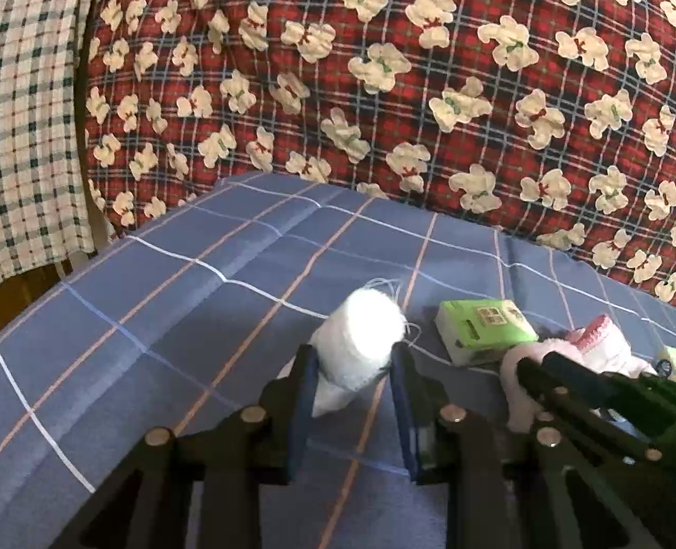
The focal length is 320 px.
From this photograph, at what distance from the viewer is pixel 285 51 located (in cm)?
35.3

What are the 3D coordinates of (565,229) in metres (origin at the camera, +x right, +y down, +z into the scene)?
(0.322, -0.064, 0.370)

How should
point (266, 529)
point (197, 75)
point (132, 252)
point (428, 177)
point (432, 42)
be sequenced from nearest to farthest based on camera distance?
point (266, 529) → point (132, 252) → point (432, 42) → point (428, 177) → point (197, 75)

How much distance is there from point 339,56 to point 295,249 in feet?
0.843

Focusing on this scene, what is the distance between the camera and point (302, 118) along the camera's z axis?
0.423m

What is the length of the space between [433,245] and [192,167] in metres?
0.448

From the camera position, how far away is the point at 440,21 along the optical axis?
27.5 centimetres

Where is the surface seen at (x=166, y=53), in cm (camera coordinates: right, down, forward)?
(-32.0, -40.2, 42.1)

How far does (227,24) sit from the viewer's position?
353mm

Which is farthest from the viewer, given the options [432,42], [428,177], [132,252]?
[428,177]

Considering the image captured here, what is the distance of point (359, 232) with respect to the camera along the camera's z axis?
0.348m

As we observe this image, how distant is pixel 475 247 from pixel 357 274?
0.172 meters

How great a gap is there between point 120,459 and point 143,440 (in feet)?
0.309

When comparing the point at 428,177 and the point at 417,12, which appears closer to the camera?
the point at 417,12

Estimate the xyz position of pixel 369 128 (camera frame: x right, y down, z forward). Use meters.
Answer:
(0.039, -0.193, 0.390)

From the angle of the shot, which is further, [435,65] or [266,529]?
[435,65]

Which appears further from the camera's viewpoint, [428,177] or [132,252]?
[428,177]

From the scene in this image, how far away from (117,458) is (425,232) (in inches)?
14.43

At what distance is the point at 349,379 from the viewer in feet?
0.364

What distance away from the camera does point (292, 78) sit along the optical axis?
0.379 meters

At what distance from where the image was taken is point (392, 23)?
0.295 metres

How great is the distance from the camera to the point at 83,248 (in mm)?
609

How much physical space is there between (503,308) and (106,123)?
761mm
